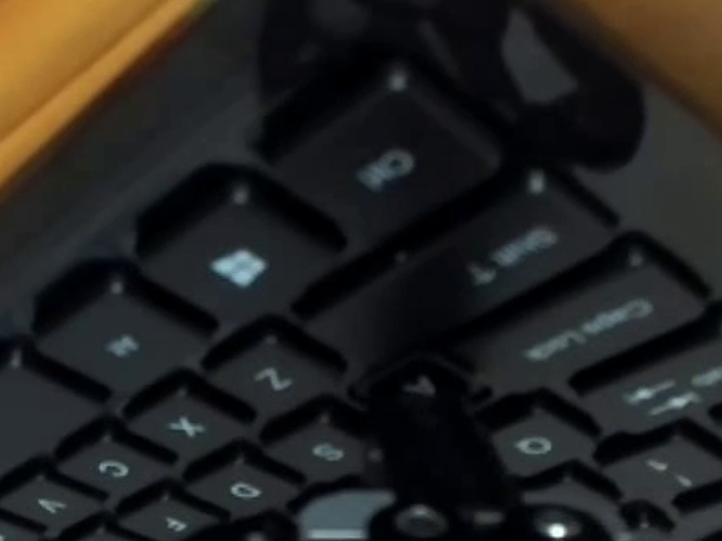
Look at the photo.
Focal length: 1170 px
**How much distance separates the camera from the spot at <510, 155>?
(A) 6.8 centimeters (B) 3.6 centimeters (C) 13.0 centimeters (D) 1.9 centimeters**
(C) 13.0 centimeters

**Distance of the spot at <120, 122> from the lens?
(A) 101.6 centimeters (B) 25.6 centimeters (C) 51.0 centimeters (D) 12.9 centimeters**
(D) 12.9 centimeters

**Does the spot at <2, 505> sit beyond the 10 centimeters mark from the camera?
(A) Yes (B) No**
(A) Yes

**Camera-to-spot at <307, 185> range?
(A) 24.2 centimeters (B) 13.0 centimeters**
(B) 13.0 centimeters

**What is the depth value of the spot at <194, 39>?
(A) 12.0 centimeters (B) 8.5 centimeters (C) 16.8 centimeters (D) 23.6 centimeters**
(A) 12.0 centimeters

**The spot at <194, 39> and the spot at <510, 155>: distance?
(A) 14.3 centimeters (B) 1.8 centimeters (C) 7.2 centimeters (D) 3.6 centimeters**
(D) 3.6 centimeters

